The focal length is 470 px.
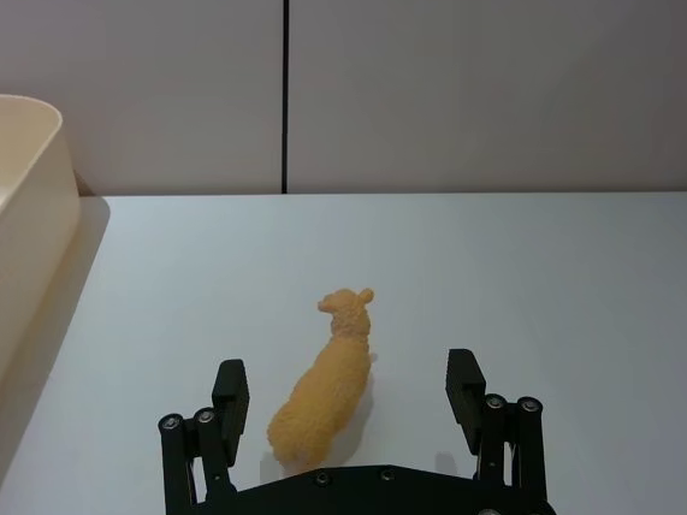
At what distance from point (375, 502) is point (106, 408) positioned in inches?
7.75

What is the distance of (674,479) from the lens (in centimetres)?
24.7

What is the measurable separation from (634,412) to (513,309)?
0.315 feet

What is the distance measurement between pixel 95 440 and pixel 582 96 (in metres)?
0.44

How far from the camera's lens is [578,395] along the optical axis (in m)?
0.28

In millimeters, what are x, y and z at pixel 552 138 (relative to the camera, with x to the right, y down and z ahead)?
(192, -109, 435)

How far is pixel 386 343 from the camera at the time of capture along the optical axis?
30.3cm

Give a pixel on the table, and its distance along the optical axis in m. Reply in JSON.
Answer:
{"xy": [552, 280], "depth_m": 0.364}

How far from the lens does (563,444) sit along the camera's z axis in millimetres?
257

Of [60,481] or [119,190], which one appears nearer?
[60,481]

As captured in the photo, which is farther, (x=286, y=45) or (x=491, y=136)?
(x=491, y=136)

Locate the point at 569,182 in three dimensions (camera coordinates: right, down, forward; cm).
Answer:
(22.4, -7.4, 47.0)

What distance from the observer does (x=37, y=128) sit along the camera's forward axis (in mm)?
338

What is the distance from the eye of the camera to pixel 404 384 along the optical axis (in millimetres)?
280

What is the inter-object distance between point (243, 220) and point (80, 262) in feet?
0.40

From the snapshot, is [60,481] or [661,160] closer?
[60,481]

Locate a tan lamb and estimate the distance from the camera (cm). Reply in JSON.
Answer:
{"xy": [319, 403], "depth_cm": 19.1}

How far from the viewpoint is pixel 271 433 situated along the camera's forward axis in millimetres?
188

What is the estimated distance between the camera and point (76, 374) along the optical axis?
0.857 ft
